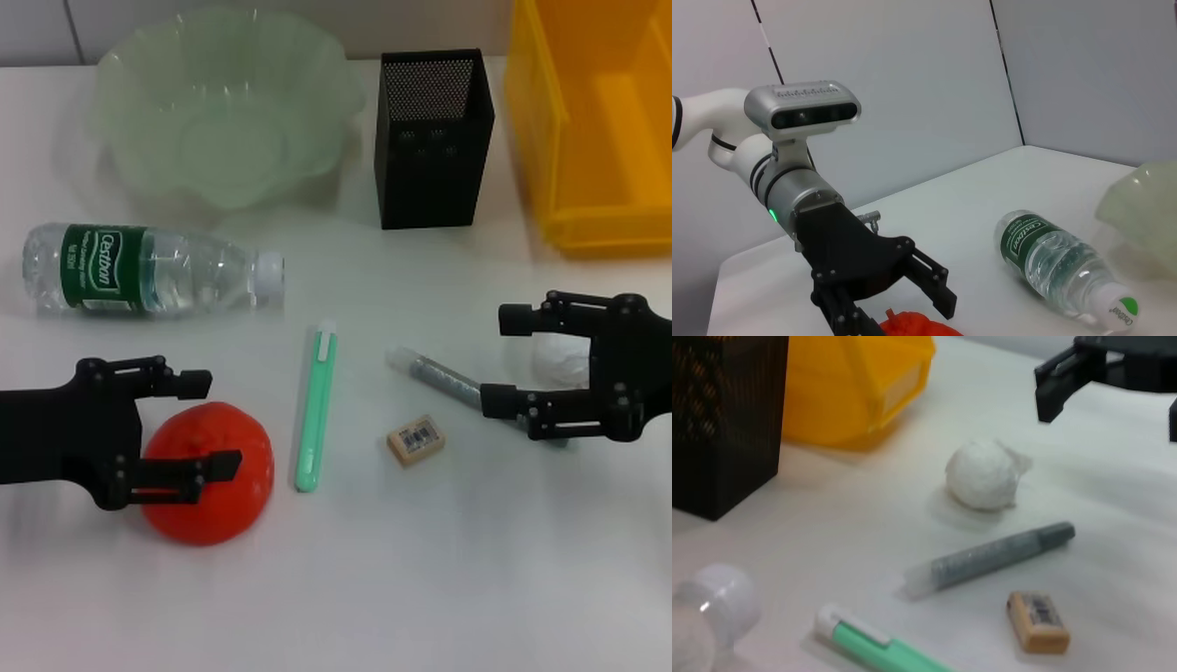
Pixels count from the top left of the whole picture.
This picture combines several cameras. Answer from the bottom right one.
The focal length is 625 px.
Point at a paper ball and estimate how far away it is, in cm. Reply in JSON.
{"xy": [984, 475], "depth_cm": 40.7}
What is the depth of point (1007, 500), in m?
0.420
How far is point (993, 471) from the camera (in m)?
0.407
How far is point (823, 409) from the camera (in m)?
0.454
